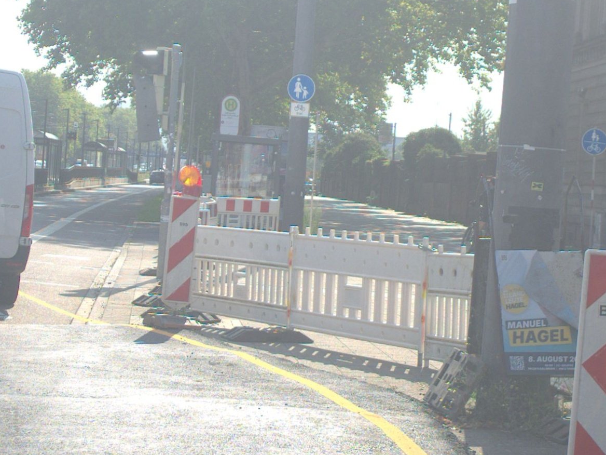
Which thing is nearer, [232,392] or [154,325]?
[232,392]

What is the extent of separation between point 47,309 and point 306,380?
24.1 feet

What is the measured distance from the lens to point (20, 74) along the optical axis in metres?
18.8

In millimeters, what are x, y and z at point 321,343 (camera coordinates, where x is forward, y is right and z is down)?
(17095, 180, 1099)

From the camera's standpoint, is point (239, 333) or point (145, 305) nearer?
point (239, 333)

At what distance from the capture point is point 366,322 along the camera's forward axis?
1643 cm

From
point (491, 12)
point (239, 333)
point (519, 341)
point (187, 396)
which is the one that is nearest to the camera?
point (519, 341)

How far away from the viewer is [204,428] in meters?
10.6

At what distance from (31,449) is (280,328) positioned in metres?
9.45

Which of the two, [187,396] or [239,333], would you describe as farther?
[239,333]

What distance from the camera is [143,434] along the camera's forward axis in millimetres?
10468

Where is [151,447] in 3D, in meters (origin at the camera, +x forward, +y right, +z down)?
(9.97, -0.85, 1.23)

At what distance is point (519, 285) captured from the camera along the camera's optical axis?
11677 millimetres

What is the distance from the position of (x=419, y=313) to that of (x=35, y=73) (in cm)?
556

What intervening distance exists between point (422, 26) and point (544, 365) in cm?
5245

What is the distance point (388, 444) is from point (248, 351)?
639cm

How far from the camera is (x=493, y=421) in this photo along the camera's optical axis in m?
11.7

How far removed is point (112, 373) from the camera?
13810mm

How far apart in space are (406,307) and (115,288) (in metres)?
9.37

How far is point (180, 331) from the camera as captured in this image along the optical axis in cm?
1708

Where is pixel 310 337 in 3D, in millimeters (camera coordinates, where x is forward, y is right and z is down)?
(17145, 73, 1054)

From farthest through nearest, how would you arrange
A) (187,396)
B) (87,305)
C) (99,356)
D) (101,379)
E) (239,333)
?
(87,305), (239,333), (99,356), (101,379), (187,396)

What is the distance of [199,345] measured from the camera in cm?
1613
